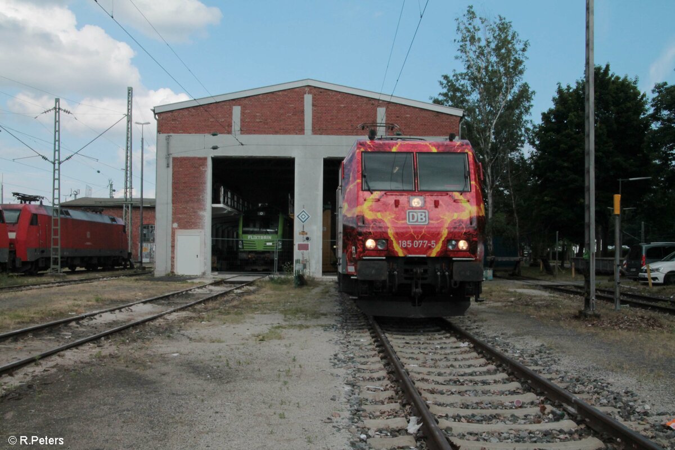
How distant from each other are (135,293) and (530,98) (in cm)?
2941

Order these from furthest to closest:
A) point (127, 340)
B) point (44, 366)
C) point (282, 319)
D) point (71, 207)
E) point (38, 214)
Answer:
point (71, 207)
point (38, 214)
point (282, 319)
point (127, 340)
point (44, 366)

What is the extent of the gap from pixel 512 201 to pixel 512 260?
420cm

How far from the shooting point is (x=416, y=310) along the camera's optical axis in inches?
378

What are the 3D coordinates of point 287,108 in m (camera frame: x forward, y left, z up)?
(26.36, 2.38, 5.59)

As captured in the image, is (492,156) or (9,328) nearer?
(9,328)

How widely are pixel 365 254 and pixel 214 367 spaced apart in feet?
10.8

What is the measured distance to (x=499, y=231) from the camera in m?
31.3

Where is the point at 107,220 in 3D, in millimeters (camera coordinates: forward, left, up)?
(33031, 13787, 287)

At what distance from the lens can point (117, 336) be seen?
9094 millimetres

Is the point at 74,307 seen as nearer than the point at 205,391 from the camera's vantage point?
No

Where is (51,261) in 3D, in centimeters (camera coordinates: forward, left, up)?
(2516, 1307, -166)

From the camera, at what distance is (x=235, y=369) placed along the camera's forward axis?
6.89 m

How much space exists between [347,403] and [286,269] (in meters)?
18.7

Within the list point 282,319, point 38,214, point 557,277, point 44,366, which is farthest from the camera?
point 557,277

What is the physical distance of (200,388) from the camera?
5973 millimetres

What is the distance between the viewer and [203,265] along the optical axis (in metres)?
26.3

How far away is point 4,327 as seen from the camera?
31.9ft

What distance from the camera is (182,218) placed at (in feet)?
85.9

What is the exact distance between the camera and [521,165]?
37688 millimetres

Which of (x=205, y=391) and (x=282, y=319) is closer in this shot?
(x=205, y=391)

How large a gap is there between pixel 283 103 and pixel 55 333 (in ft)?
61.5

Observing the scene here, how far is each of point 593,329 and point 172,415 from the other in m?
7.78
